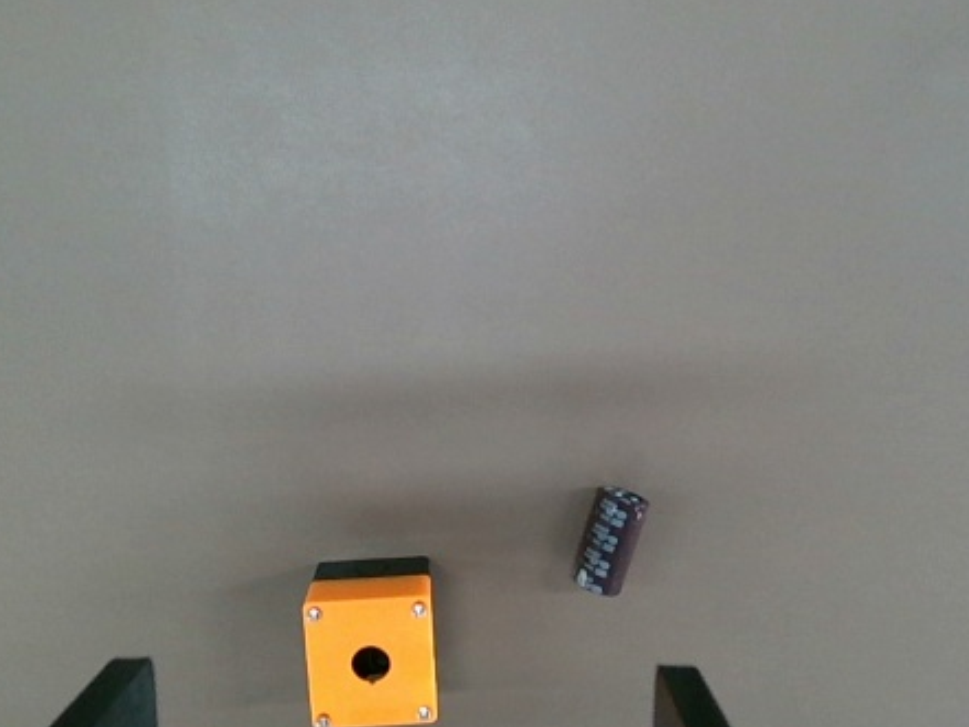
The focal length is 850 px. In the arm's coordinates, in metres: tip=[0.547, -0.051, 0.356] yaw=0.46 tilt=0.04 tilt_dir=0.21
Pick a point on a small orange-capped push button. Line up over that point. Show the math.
Small orange-capped push button: at (368, 609)
Where the gripper would land: (420, 402)
Error right in the image: about -0.031 m
Error up in the image: about -0.110 m
Image right, in the arm's axes = (cos(yaw), sin(yaw)) = (cos(0.46), sin(0.46)) = (0.896, 0.444)
Image up, in the arm's axes = (-sin(yaw), cos(yaw)) = (-0.444, 0.896)
Move = error right * image right + error up * image up = -0.031 * (0.896, 0.444) + (-0.110) * (-0.444, 0.896) = (0.021, -0.112) m
Goal = tip + move = (0.547, -0.051) + (0.021, -0.112) = (0.568, -0.163) m
Length of the move = sqrt(0.021^2 + (-0.112)^2) = 0.114 m
Lined up to begin with (within 0.02 m)? 0.114 >= 0.02, so no
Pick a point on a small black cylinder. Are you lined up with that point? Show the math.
Small black cylinder: at (618, 510)
Where the gripper would land: (420, 402)
Error right in the image: about 0.118 m
Error up in the image: about -0.066 m
Image right, in the arm's axes = (cos(yaw), sin(yaw)) = (cos(0.46), sin(0.46)) = (0.896, 0.444)
Image up, in the arm's axes = (-sin(yaw), cos(yaw)) = (-0.444, 0.896)
Move = error right * image right + error up * image up = 0.118 * (0.896, 0.444) + (-0.066) * (-0.444, 0.896) = (0.135, -0.007) m
Goal = tip + move = (0.547, -0.051) + (0.135, -0.007) = (0.682, -0.058) m
Length of the move = sqrt(0.135^2 + (-0.007)^2) = 0.135 m
Lined up (within 0.02 m)? 0.135 >= 0.02, so no
